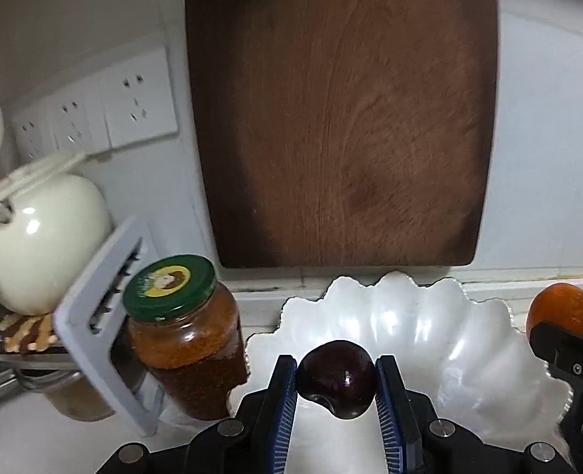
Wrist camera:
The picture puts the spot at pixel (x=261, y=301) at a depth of 396 mm.
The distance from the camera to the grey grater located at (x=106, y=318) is 254 mm.
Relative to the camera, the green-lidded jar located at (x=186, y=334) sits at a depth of 246 mm.
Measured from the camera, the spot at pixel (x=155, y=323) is 232 mm away.
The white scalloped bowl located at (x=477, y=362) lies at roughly 291 mm from the camera.
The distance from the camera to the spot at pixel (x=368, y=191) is 299 mm.
